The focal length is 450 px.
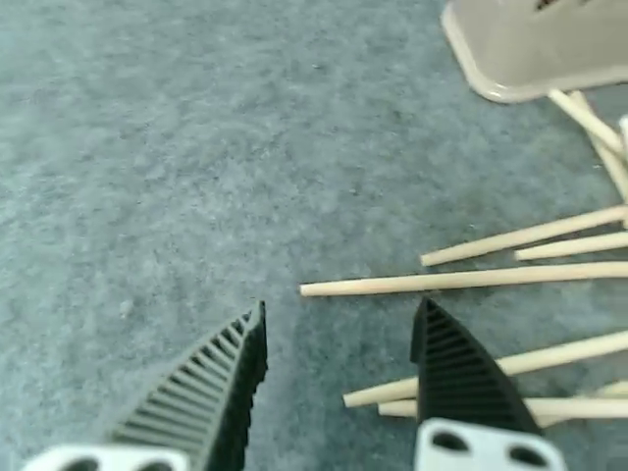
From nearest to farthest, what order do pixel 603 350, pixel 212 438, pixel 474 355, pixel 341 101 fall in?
pixel 212 438 < pixel 474 355 < pixel 603 350 < pixel 341 101

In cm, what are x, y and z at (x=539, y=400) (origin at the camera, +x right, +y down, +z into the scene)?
(7.3, 5.3, 13.7)

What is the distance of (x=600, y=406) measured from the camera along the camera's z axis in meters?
0.13

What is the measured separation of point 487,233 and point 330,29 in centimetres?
10.7

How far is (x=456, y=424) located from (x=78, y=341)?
12.7 cm

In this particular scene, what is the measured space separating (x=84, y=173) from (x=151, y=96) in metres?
0.04

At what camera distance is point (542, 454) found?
0.07 m

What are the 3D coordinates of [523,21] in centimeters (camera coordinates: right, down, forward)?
(7.4, -6.9, 14.9)

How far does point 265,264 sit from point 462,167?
0.08 meters

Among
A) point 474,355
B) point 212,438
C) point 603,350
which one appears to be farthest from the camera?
point 603,350

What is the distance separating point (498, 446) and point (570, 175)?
125 millimetres

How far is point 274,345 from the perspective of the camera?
149 mm

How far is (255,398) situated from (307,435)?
2.0 centimetres

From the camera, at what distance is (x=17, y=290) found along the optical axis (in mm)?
159

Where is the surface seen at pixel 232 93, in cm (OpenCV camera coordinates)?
(-2.9, -5.5, 18.3)

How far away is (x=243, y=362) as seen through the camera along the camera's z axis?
0.10m

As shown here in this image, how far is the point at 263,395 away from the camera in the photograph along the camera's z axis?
0.14 metres

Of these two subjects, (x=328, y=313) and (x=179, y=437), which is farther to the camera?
(x=328, y=313)

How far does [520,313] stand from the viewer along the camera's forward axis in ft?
0.49

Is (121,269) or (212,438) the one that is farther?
(121,269)

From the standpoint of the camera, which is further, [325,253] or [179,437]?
[325,253]

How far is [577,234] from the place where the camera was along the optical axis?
0.15m

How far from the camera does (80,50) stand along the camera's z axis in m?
0.19
